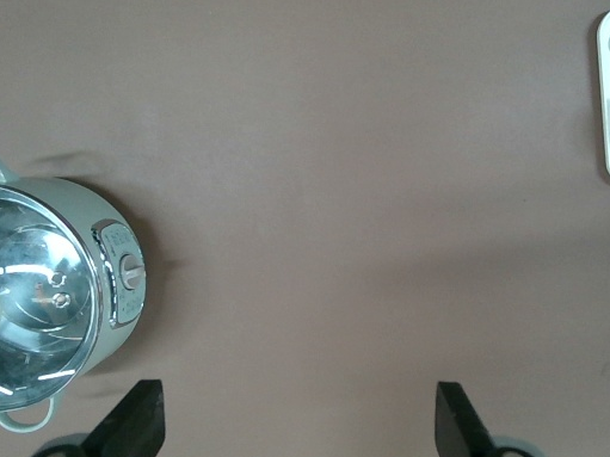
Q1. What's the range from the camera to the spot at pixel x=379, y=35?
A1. 57.2 centimeters

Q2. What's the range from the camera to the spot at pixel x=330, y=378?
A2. 62.0 centimeters

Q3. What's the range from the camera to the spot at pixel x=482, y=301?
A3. 59.9 centimeters

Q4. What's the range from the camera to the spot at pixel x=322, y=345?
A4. 61.5 centimeters

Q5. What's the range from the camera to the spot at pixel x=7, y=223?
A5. 54.9 centimeters

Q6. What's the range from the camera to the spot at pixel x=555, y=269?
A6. 59.0 centimeters

